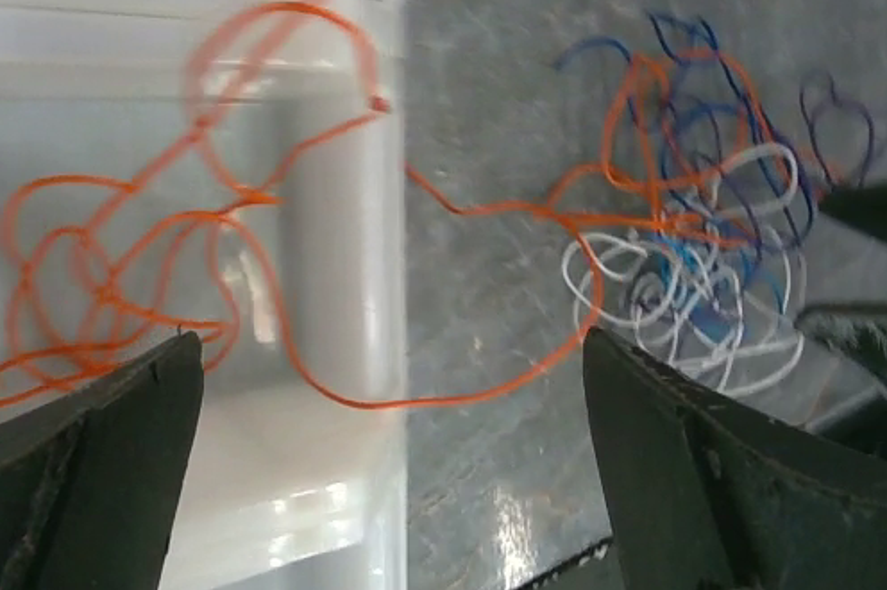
Question: Relative to the gripper, how far over to the left or right is the white divided tray at column 50, row 29? A rough figure will do. Spell it out.
Answer: left: six centimetres

